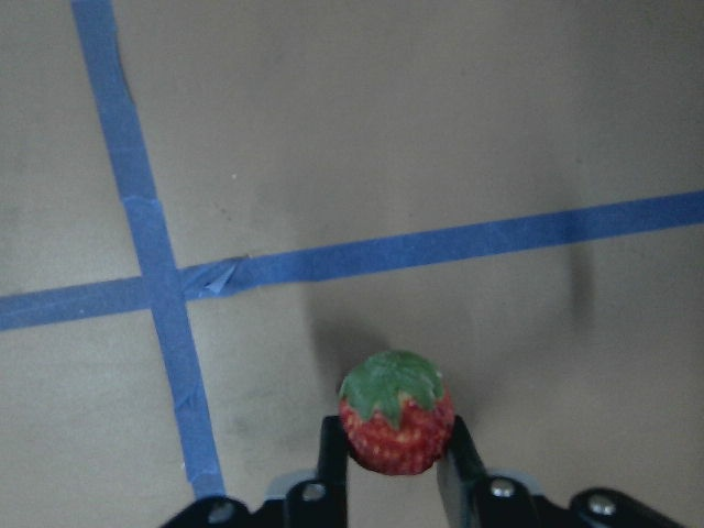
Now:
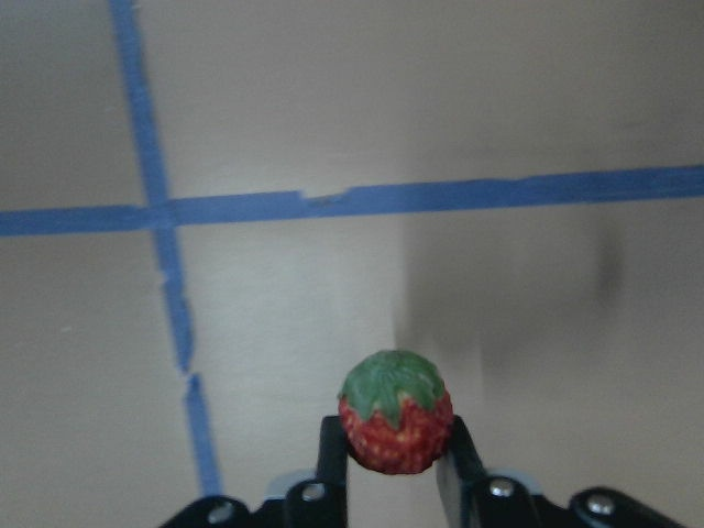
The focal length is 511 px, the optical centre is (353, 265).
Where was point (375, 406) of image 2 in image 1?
moved
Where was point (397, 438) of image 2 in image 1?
moved
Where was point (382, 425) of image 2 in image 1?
moved
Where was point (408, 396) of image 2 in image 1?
moved
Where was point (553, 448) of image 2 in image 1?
out of view
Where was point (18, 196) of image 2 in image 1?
out of view
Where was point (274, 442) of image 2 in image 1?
out of view
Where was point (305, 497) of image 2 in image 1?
on the gripper
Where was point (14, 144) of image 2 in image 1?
out of view
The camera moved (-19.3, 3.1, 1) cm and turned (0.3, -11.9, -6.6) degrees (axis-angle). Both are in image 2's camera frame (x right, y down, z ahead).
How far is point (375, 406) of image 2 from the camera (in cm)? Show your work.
Match in image 1: it moved, so can't triangulate
Depth: about 13.6 cm
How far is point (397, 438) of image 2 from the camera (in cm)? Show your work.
Match in image 1: it moved, so can't triangulate
Depth: about 13.1 cm
